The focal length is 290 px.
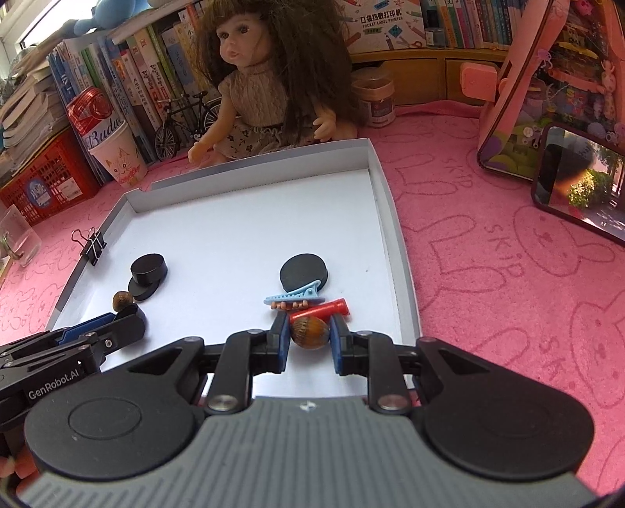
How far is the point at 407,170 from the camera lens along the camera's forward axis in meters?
0.28

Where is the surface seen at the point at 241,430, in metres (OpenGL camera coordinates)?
(-0.013, -0.035, -0.047)

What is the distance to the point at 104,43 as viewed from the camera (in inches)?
11.62

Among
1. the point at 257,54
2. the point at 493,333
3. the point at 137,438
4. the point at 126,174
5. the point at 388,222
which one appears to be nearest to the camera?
the point at 137,438

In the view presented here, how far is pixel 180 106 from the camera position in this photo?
0.40 m

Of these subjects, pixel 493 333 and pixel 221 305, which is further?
pixel 221 305

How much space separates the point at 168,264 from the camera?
250 mm

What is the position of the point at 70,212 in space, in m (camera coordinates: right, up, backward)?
(-0.483, 0.074, -0.439)

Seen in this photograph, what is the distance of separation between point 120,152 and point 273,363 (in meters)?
0.43

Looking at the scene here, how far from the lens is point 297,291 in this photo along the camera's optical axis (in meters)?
0.18

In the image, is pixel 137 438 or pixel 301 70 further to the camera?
pixel 301 70

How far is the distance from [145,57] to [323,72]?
31.2 cm

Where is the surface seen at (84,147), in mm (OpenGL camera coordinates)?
(-428, 194, -406)

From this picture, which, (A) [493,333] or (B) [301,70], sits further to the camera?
(B) [301,70]

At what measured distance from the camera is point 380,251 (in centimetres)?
21.0

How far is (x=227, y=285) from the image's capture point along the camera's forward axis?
0.22m

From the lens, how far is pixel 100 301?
0.23 meters

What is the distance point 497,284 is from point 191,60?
1.618ft

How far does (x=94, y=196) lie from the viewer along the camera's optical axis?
1.462 feet

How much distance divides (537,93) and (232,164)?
309 mm

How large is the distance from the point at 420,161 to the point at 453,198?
0.07 metres

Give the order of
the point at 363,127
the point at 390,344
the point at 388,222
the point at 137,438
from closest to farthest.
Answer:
the point at 137,438 < the point at 390,344 < the point at 388,222 < the point at 363,127

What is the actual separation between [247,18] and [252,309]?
0.28 meters
